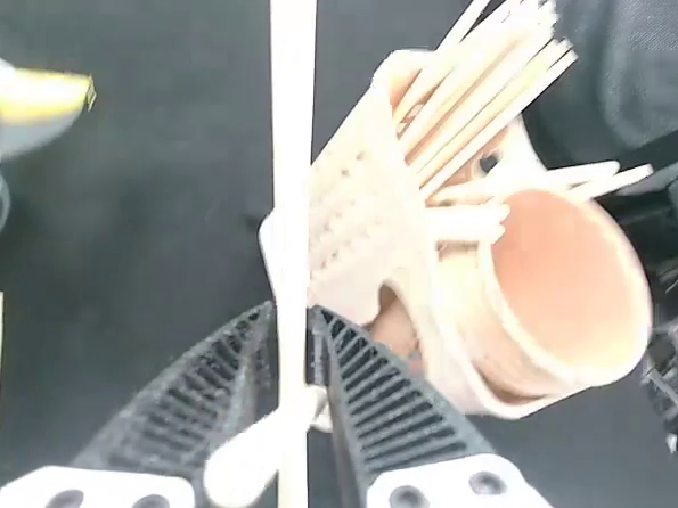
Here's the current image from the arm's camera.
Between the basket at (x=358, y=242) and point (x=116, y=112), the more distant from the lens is point (x=116, y=112).
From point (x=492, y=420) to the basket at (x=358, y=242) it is 0.188 m.
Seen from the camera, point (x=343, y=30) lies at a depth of 0.428 m.
